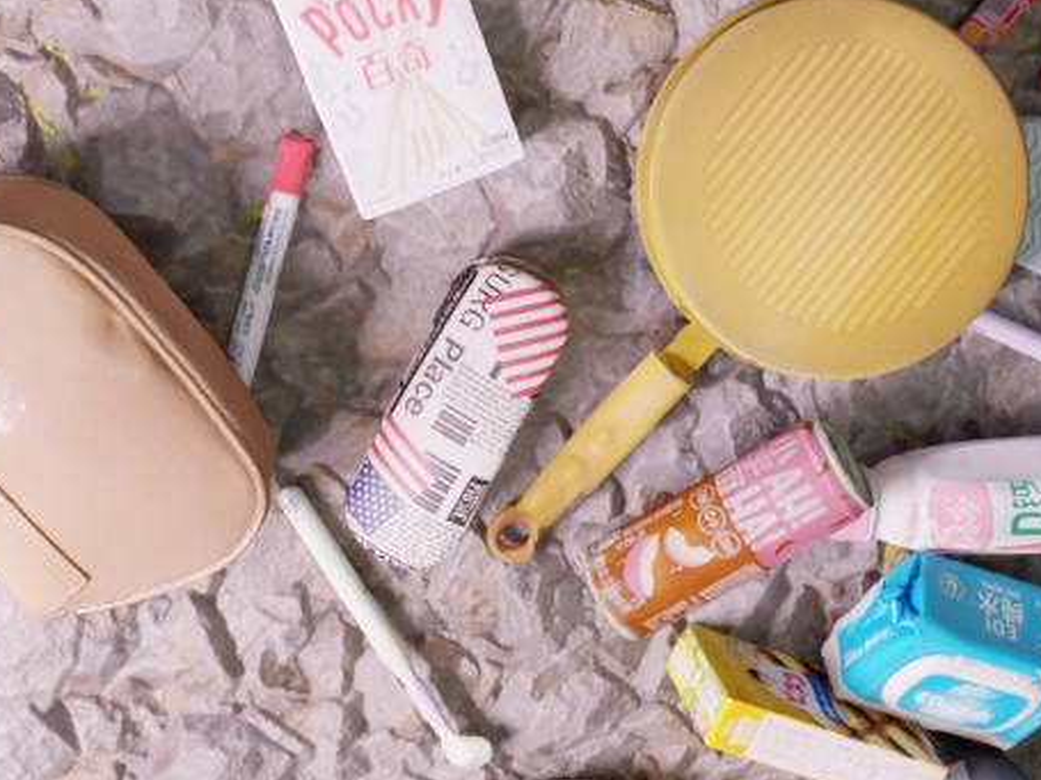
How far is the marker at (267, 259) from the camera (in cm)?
101.3
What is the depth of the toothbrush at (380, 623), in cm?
108.7
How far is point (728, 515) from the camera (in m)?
1.06
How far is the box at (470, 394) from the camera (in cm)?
103.1
